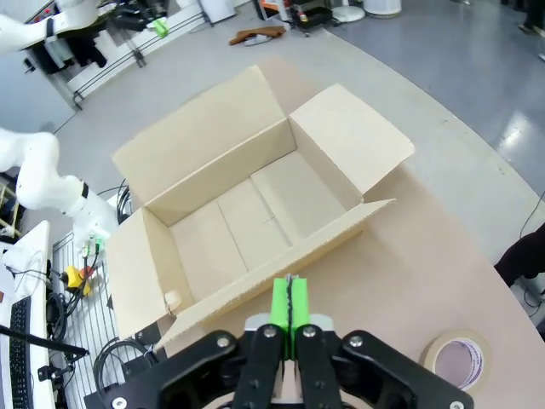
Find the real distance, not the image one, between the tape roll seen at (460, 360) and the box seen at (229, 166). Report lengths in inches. approximately 22.3 in
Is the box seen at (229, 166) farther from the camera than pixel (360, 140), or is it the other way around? the box seen at (229, 166)
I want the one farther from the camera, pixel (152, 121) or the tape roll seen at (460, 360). pixel (152, 121)
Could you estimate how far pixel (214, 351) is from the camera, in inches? approximately 3.6 in
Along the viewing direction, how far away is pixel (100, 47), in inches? approximately 120.8 in
